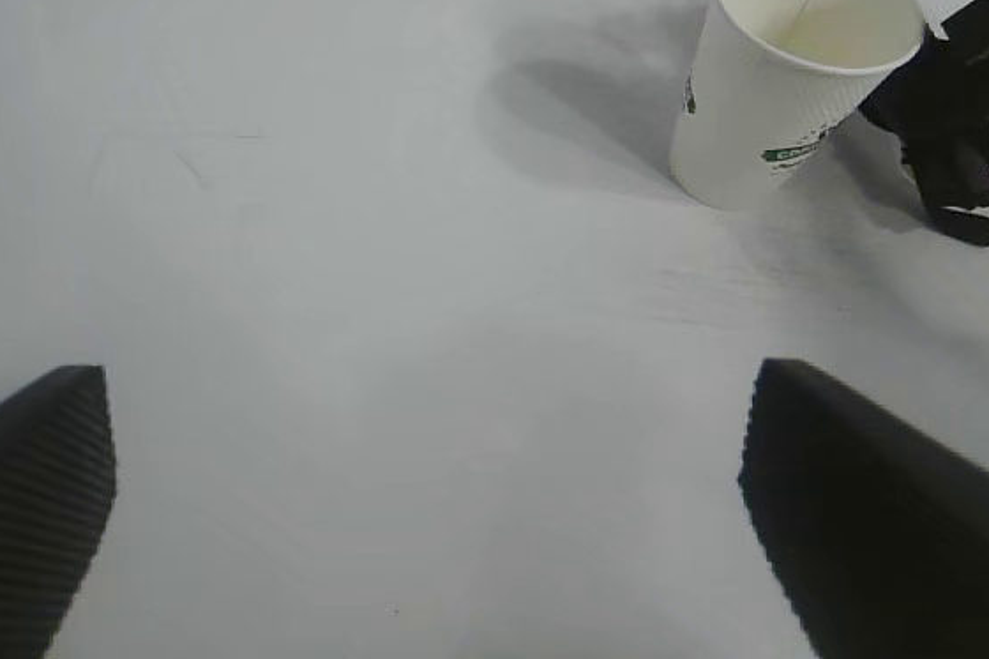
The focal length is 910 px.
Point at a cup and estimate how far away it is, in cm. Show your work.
Pixel: (809, 23)
Edge pixels: (713, 3), (833, 126)
Apparent size = √((833 − 713)² + (126 − 3)²) = 172 px
Real size ≈ 7.8 cm
Distance = focal length × real size / apparent size = 910 × 7.8 / 172 = 41.3 cm
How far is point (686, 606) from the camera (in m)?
0.352
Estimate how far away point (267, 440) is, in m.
0.378
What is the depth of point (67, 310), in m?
0.405
